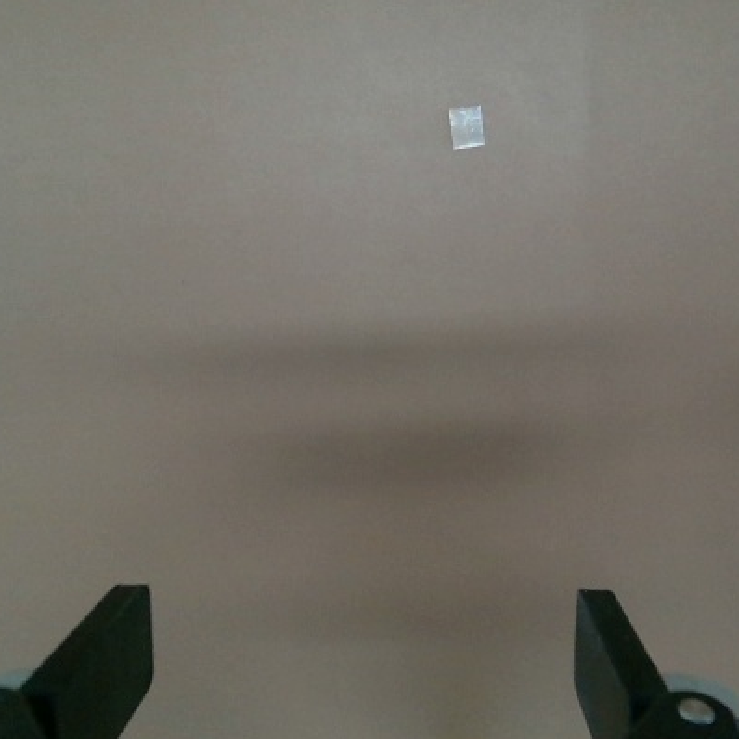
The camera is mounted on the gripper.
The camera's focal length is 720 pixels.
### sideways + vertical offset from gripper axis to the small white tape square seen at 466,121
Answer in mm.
right by 50 mm, up by 186 mm

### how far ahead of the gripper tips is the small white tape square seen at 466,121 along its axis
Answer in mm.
389 mm

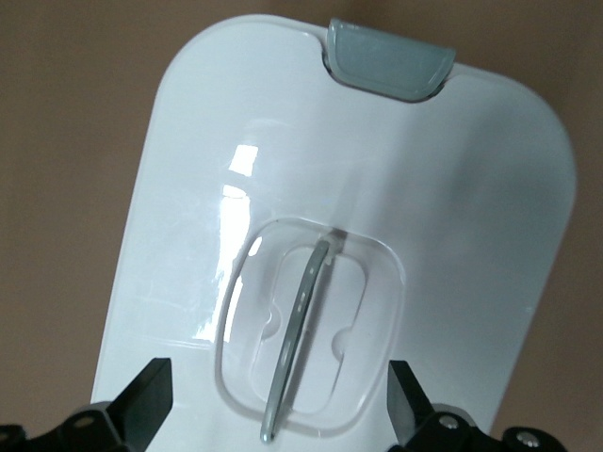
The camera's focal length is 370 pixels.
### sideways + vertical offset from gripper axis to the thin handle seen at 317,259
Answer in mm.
right by 17 mm, up by 41 mm

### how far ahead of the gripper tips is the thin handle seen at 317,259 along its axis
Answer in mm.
50 mm

